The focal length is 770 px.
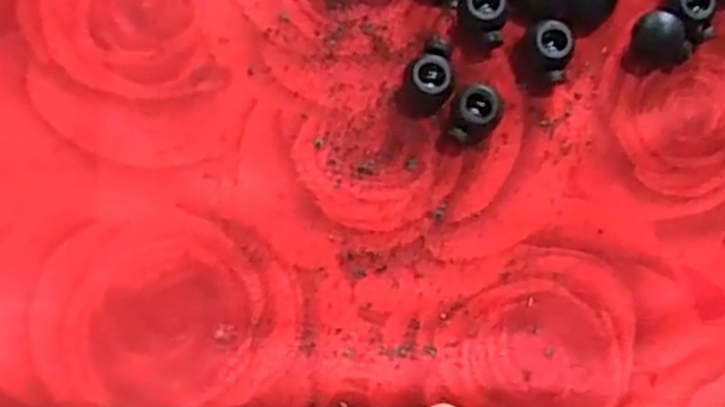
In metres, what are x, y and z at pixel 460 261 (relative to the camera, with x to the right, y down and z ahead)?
(0.030, 0.018, 0.234)

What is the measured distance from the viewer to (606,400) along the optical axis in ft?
0.74

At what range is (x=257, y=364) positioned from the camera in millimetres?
229

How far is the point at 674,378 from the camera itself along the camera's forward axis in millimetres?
231

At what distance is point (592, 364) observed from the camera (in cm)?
23.0

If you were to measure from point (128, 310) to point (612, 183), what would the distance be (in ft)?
0.49

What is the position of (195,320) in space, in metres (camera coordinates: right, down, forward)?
(-0.048, 0.035, 0.231)

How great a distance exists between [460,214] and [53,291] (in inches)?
4.67

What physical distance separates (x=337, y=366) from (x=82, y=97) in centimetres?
10.7

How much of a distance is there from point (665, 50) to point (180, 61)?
14.7cm

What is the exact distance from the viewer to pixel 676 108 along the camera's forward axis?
0.789ft

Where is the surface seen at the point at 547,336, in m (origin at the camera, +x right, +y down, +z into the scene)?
(0.057, 0.041, 0.233)

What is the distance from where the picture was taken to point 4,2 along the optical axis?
234 mm

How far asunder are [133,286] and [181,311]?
1.5 cm

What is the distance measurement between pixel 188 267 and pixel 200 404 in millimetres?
40

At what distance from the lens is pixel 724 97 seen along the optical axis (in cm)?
24.1

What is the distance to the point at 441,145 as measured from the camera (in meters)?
0.24

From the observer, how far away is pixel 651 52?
0.775 feet
